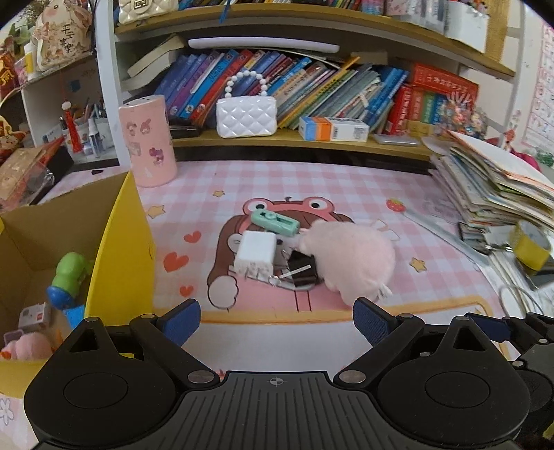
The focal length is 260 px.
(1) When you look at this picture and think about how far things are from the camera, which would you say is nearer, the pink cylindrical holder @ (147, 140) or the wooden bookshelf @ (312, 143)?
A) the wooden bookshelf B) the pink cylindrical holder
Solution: B
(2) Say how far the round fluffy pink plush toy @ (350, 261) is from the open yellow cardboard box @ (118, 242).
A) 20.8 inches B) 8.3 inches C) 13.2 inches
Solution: B
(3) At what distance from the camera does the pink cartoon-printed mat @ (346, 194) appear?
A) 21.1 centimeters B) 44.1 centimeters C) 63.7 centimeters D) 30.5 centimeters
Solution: B
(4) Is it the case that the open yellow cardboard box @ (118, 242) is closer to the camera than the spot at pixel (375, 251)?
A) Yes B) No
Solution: A
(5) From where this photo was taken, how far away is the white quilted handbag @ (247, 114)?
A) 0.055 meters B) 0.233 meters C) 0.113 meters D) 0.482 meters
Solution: D
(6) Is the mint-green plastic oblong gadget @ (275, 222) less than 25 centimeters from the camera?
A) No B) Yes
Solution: A
